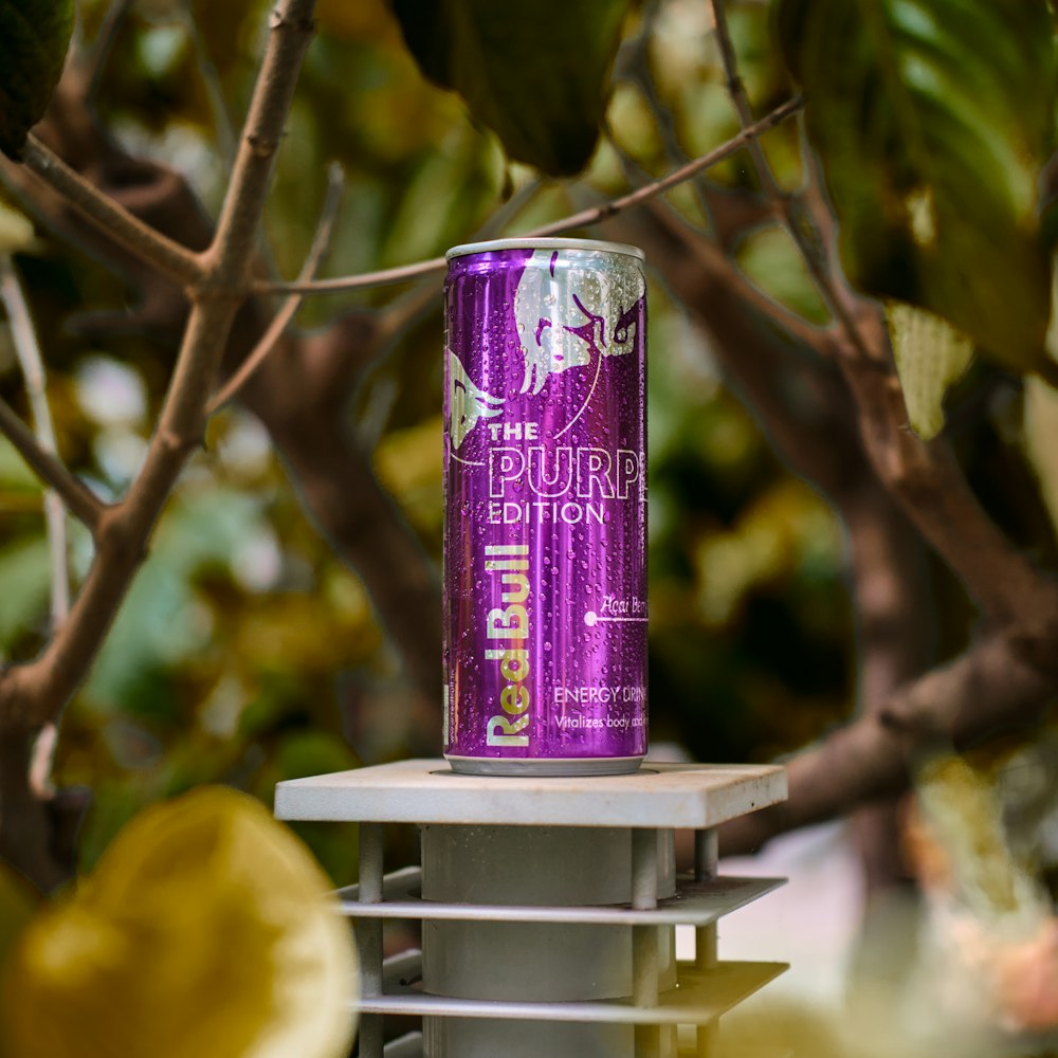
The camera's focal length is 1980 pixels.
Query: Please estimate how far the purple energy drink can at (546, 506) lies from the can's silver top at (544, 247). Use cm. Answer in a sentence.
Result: The distance separating the purple energy drink can at (546, 506) and the can's silver top at (544, 247) is roughly 6.7 centimeters.
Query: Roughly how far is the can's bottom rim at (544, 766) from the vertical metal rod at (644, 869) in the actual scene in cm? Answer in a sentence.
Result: Going straight from the can's bottom rim at (544, 766) to the vertical metal rod at (644, 869) covers 3.9 centimeters.
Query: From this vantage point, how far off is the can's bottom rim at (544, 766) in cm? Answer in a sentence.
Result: The distance between the lens and the can's bottom rim at (544, 766) is 50.2 centimeters.
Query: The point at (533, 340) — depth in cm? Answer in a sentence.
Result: The point at (533, 340) is at a depth of 50.2 centimeters.
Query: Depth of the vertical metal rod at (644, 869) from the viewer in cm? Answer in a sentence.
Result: The vertical metal rod at (644, 869) is at a depth of 48.0 centimeters.
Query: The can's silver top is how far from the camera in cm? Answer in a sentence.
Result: From the look of it, the can's silver top is 50.7 centimeters from the camera.
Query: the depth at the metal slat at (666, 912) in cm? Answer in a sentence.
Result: From the lens, the metal slat at (666, 912) is about 47.2 centimeters away.
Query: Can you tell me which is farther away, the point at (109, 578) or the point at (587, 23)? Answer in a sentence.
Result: Comparing the point at (109, 578) with the point at (587, 23), the object at greater depth is the point at (109, 578).
